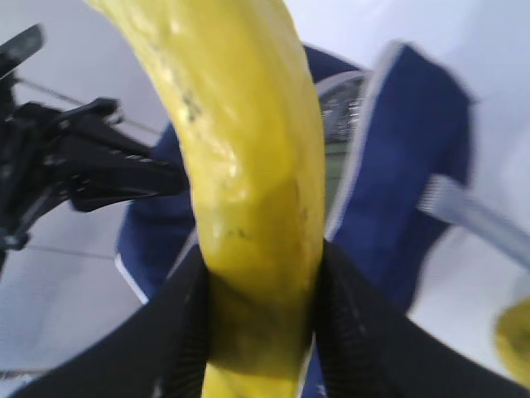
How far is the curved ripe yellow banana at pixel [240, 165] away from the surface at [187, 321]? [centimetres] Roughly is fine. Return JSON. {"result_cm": 3}
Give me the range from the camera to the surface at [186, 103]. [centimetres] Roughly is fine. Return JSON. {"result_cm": 8}
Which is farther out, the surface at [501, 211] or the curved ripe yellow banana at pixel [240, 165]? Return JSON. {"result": "surface at [501, 211]"}
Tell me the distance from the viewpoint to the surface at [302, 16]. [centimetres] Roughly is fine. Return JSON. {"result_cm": 60}
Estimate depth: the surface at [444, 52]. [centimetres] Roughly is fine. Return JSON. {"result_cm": 43}
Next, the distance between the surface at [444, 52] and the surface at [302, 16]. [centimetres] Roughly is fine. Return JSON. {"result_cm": 24}
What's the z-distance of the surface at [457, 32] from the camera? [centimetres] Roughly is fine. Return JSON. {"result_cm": 42}
